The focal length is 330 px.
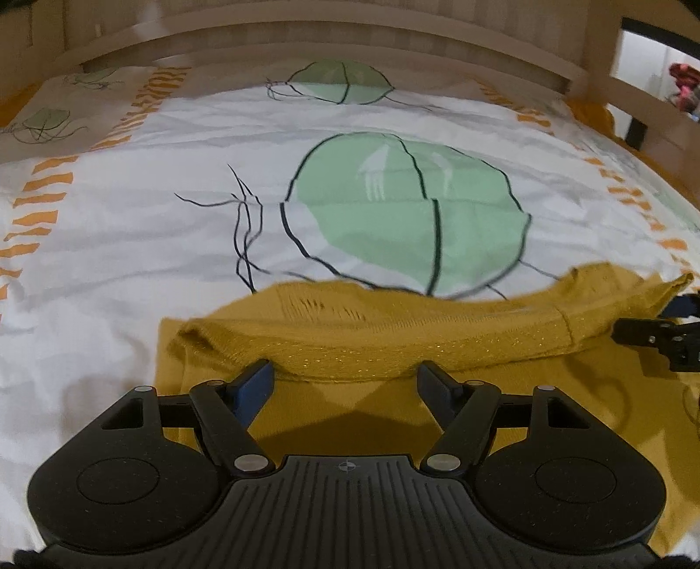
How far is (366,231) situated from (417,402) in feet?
0.487

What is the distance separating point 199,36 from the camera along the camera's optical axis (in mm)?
649

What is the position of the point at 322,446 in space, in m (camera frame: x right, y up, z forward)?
(-0.010, -0.067, 0.130)

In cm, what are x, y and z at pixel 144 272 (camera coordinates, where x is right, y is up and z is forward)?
(-14.4, 1.4, 20.0)

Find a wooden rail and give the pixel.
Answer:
(647, 109)

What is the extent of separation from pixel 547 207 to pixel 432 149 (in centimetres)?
14.3

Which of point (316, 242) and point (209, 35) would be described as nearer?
point (316, 242)

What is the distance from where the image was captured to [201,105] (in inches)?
18.60

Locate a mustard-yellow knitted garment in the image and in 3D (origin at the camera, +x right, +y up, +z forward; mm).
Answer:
(393, 333), at (23, -20, 155)

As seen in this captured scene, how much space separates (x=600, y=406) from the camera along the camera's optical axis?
0.141 m

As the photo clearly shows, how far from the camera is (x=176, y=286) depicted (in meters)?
0.196

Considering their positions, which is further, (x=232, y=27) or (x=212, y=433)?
(x=232, y=27)

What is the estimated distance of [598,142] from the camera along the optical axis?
54.8cm

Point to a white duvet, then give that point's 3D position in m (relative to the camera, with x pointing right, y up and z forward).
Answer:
(131,245), at (-0.176, 0.038, 0.222)

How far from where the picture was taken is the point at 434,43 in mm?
752

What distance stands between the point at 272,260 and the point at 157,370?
0.381ft

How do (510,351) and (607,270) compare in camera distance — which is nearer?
(510,351)

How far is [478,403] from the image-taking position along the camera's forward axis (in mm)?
86

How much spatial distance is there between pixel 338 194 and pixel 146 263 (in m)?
0.175

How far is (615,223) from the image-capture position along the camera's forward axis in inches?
11.66
